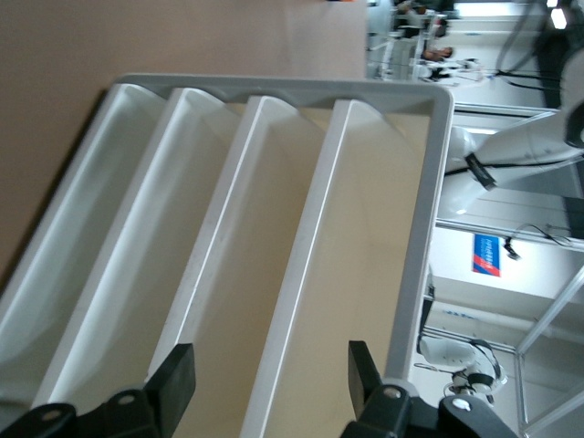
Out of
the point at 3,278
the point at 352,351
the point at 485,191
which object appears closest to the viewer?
the point at 352,351

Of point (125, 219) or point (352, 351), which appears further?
point (125, 219)

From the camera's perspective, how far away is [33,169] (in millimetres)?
267

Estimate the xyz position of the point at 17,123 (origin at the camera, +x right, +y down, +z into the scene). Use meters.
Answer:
(-0.199, -0.071, 0.251)

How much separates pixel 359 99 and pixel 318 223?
9.4 centimetres

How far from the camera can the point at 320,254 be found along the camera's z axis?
0.22 m

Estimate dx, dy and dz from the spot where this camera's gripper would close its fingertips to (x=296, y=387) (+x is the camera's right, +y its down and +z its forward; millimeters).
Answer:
(11, 35, 45)

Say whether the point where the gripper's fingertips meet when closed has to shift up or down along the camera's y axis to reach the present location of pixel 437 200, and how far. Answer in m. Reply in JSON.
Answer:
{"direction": "up", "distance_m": 0.075}

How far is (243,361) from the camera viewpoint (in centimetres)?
24.2

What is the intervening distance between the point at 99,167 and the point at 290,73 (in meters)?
0.51

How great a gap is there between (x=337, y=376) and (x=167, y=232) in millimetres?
168

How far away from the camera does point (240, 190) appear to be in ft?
0.80

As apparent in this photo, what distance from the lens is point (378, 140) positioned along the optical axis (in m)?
0.26

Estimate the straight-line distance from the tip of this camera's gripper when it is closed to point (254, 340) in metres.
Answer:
0.09

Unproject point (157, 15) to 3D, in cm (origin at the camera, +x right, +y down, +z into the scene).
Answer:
(-14.0, -21.1, 35.8)

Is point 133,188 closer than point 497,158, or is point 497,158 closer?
point 133,188

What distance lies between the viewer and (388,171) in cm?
27.0

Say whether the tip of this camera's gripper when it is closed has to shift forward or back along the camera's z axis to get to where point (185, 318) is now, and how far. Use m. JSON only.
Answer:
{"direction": "forward", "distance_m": 0.049}

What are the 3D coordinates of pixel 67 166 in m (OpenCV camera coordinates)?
(-0.189, -0.047, 0.291)

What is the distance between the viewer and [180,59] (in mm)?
400

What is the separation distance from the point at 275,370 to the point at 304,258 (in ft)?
0.20

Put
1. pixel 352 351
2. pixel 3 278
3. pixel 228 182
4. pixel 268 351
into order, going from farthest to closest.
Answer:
pixel 3 278 > pixel 228 182 > pixel 268 351 > pixel 352 351

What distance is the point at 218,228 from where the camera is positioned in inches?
9.00

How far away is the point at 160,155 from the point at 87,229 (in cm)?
8.9

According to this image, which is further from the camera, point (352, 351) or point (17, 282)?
point (17, 282)

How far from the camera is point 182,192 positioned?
0.932 ft

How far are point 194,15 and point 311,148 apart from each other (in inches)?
10.15
